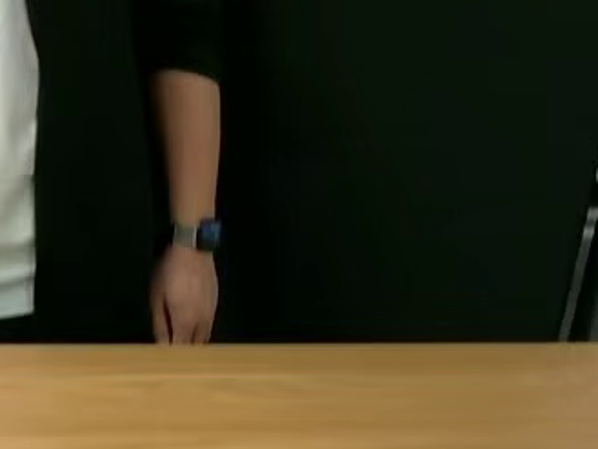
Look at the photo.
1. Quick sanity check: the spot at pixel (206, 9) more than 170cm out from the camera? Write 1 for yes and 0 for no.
0
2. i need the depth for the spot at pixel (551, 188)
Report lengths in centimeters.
93.7cm, roughly.
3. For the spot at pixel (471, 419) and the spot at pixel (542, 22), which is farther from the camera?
The spot at pixel (542, 22) is farther.
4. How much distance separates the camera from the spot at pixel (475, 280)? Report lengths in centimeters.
It's about 95.6cm away.
